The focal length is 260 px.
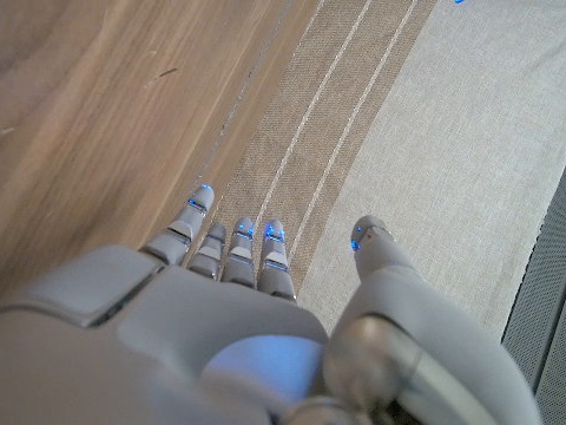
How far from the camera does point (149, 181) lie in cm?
22.8

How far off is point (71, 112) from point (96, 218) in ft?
0.262

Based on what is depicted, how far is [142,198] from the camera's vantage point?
0.757 ft

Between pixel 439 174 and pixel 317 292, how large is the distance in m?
0.443

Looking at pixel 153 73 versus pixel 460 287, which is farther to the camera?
pixel 460 287

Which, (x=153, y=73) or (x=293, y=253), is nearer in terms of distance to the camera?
(x=153, y=73)

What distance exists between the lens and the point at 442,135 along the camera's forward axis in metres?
0.761

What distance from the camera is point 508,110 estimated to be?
2.629 feet

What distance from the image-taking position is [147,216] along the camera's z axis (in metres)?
0.260

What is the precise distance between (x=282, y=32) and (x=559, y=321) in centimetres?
172.7

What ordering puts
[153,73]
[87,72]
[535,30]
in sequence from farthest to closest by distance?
[535,30] > [153,73] > [87,72]

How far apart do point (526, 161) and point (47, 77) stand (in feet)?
3.421

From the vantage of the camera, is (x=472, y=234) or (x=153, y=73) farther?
(x=472, y=234)

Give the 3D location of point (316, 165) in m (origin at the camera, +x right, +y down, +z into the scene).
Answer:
(0.084, -0.110, 0.695)

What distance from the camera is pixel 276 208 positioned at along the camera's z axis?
2.191ft

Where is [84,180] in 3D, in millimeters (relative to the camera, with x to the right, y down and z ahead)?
(-118, -18, 148)

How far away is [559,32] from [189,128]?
1.143 m

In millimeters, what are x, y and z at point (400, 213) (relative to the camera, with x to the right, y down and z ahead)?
(306, 3, 723)

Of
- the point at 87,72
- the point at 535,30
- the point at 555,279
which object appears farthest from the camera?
the point at 555,279

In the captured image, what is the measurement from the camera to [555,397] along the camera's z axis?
125.3cm

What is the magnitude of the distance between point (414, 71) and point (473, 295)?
58.0 cm

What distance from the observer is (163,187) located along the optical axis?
0.869 ft

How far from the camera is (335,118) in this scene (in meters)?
0.714
